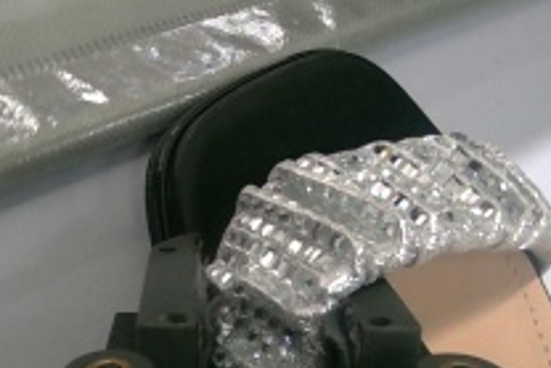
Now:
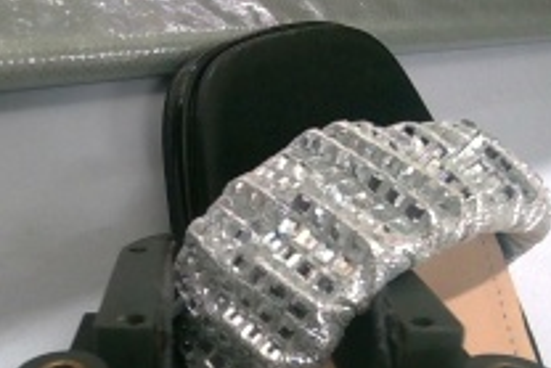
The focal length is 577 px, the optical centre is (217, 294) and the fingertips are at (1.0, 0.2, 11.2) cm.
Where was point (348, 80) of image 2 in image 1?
[333, 110]
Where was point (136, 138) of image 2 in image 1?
[127, 209]
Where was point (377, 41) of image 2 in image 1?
[368, 60]
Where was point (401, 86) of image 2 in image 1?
[396, 101]
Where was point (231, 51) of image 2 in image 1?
[211, 109]
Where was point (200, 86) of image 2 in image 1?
[177, 150]
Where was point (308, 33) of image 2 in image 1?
[292, 70]
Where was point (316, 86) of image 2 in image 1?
[294, 125]
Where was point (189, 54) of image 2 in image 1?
[180, 110]
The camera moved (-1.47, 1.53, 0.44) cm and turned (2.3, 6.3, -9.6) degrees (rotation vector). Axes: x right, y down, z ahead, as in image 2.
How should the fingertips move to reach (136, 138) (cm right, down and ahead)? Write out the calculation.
In image 1: (127, 209)
Lens distortion: small
Corrected for the turn = (127, 209) rotated by (-2.3, -6.3, 9.6) degrees = (76, 211)
Disparity in y = 211 − 138 = 73 px
Pixels from centre = 211 − 294 = -83 px
Depth = (focal length × move down − pixels from centre × move ahead) / disparity = (577 × 1.53 − (-83) × 0.44) / 73 = (882.81 − (-36.52)) / 73 = 919.33 / 73 = 12.6 cm
Right of the camera = (x − centre x) × depth / focal length = (136 − 217) × 12.6 / 577 = -1.8 cm
Down from the camera = (y − centre y) × depth / focal length = (138 − 294) × 12.6 / 577 = -3.4 cm
From the fingertips = (right, down, depth) − fingertips = (-1.8, -3.4, 12.6) − (1.0, 0.2, 11.2) = (-2.8, -3.6, 1.4) cm
Would closing now pinch that exact spot? no
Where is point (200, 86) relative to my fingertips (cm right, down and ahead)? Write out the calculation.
In image 1: (177, 150)
Lens distortion: small
Corrected for the turn = (177, 150) rotated by (-2.3, -6.3, 9.6) degrees = (136, 163)
Disparity in y = 163 − 86 = 77 px
Pixels from centre = 163 − 294 = -131 px
Depth = (focal length × move down − pixels from centre × move ahead) / disparity = (577 × 1.53 − (-131) × 0.44) / 77 = (882.81 − (-57.64)) / 77 = 940.45 / 77 = 12.2 cm
Right of the camera = (x − centre x) × depth / focal length = (200 − 217) × 12.2 / 577 = -0.4 cm
Down from the camera = (y − centre y) × depth / focal length = (86 − 294) × 12.2 / 577 = -4.4 cm
From the fingertips = (right, down, depth) − fingertips = (-0.4, -4.4, 12.2) − (1.0, 0.2, 11.2) = (-1.4, -4.6, 1.0) cm
Would closing now pinch that exact spot? no
